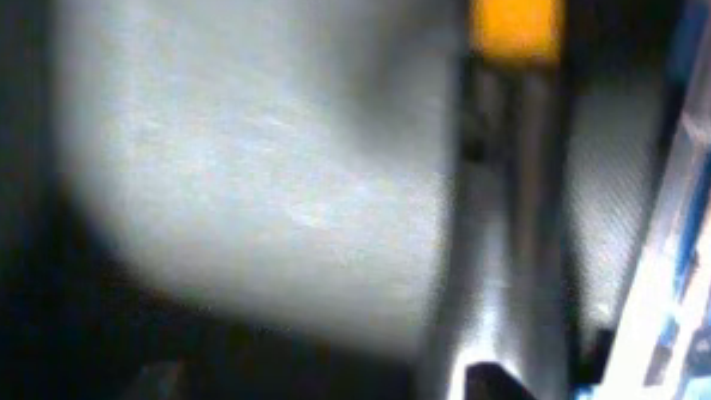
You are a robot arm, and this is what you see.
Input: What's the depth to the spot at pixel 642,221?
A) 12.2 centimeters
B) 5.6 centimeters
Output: A) 12.2 centimeters
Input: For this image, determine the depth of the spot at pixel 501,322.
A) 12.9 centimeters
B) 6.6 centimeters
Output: A) 12.9 centimeters
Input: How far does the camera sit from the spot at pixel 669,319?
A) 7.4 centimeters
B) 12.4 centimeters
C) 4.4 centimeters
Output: B) 12.4 centimeters
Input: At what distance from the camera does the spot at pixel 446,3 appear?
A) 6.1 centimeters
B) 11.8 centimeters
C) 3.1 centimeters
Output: B) 11.8 centimeters
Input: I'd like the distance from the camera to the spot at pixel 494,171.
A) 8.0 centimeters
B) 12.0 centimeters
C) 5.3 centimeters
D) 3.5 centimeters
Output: B) 12.0 centimeters
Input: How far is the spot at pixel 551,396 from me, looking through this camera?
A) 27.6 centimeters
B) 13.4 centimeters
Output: B) 13.4 centimeters
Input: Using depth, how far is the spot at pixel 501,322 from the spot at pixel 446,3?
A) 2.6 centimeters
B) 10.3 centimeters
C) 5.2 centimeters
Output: C) 5.2 centimeters
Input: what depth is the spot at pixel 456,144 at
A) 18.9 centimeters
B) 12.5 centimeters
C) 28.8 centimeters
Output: B) 12.5 centimeters
